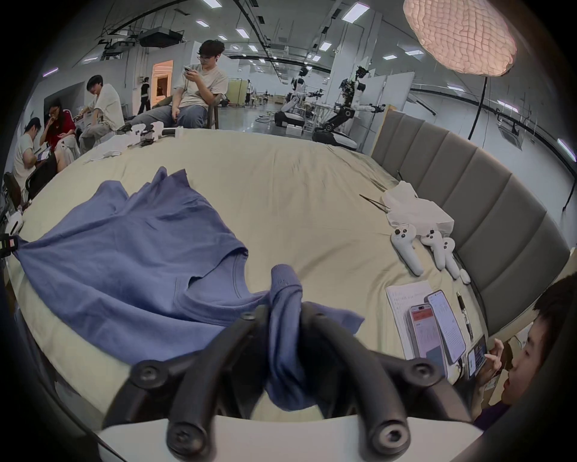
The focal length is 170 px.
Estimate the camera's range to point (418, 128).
21.4 inches.
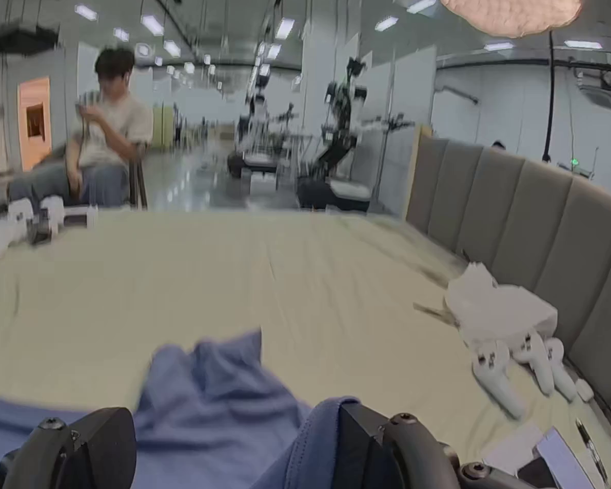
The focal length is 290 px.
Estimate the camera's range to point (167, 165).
192.4 inches.
